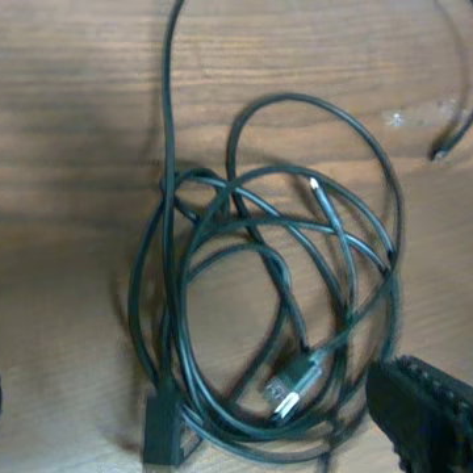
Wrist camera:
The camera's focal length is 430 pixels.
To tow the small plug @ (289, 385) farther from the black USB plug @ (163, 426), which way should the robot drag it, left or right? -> Right.
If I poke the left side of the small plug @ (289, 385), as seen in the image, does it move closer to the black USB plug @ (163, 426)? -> No.
